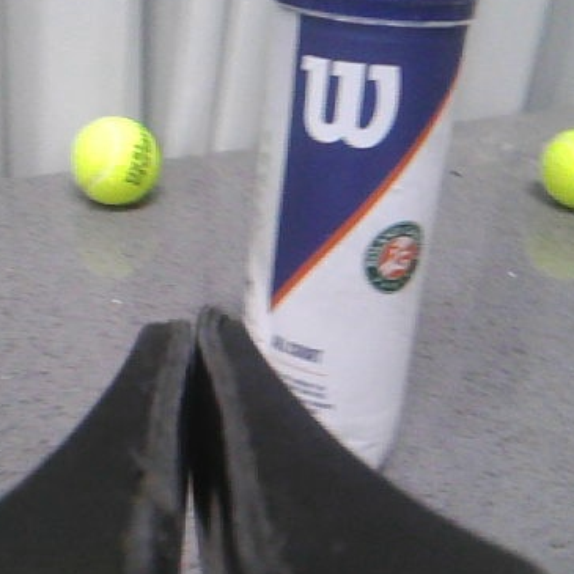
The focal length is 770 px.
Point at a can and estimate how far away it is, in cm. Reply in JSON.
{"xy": [367, 51], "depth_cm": 25.9}
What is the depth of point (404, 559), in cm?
6.0
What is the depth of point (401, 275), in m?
0.293
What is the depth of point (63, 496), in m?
0.070
